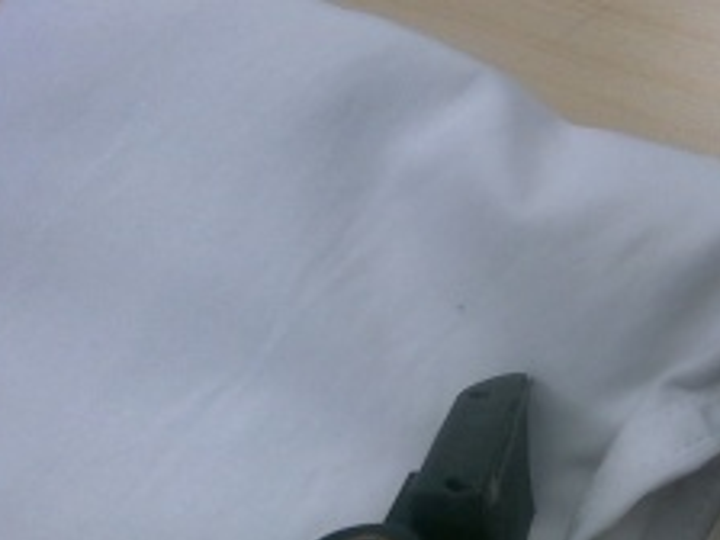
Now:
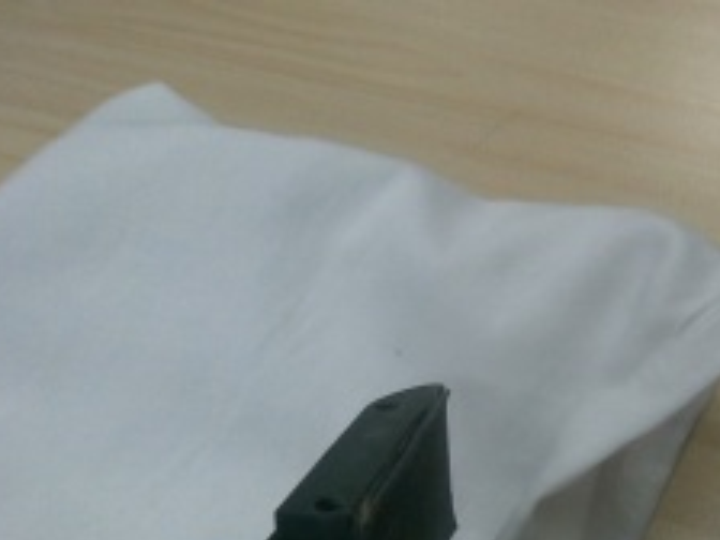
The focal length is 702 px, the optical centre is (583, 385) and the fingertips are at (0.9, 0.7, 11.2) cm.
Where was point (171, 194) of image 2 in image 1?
[199, 67]
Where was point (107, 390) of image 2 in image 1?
[116, 298]
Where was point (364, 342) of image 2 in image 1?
[422, 286]
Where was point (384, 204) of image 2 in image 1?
[458, 116]
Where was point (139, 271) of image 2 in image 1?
[156, 159]
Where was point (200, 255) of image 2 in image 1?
[232, 149]
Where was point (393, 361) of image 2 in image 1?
[455, 315]
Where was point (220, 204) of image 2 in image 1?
[258, 88]
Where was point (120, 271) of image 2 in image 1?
[133, 156]
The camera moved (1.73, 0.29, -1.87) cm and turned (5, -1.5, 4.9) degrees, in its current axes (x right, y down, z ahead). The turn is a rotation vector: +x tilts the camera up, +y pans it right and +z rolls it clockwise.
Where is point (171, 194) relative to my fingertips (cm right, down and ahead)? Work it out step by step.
Match in image 1: (199, 67)
Lens distortion: small
Corrected for the turn = (199, 67) rotated by (-5, 1.5, -4.9) degrees = (213, 173)
Parallax in x = 213 - 171 = 42 px
Pixels from centre = 213 - 583 = -370 px
Depth = (focal length * move right - pixels from centre * move ahead) / parallax = (702 * 1.73 - (-370) * (-1.87)) / 42 = (1214.46 - 691.9) / 42 = 522.56 / 42 = 12.4 cm
Right of the camera = (x - centre x) * depth / focal length = (171 - 583) * 12.4 / 702 = -7.3 cm
Down from the camera = (y - centre y) * depth / focal length = (194 - 385) * 12.4 / 702 = -3.4 cm
From the fingertips = (right, down, depth) - fingertips = (-7.3, -3.4, 12.4) - (0.9, 0.7, 11.2) = (-8.2, -4.1, 1.2) cm
Between the fingers? no
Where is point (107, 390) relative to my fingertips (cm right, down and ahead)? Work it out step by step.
Match in image 1: (116, 298)
Lens distortion: small
Corrected for the turn = (116, 298) rotated by (-5, 1.5, -4.9) degrees = (141, 399)
Parallax in x = 141 - 107 = 34 px
Pixels from centre = 141 - 583 = -442 px
Depth = (focal length * move right - pixels from centre * move ahead) / parallax = (702 * 1.73 - (-442) * (-1.87)) / 34 = (1214.46 - 826.54) / 34 = 387.92 / 34 = 11.4 cm
Right of the camera = (x - centre x) * depth / focal length = (107 - 583) * 11.4 / 702 = -7.7 cm
Down from the camera = (y - centre y) * depth / focal length = (390 - 385) * 11.4 / 702 = 0.1 cm
From the fingertips = (right, down, depth) - fingertips = (-7.7, 0.1, 11.4) - (0.9, 0.7, 11.2) = (-8.6, -0.6, 0.2) cm
Between the fingers? no
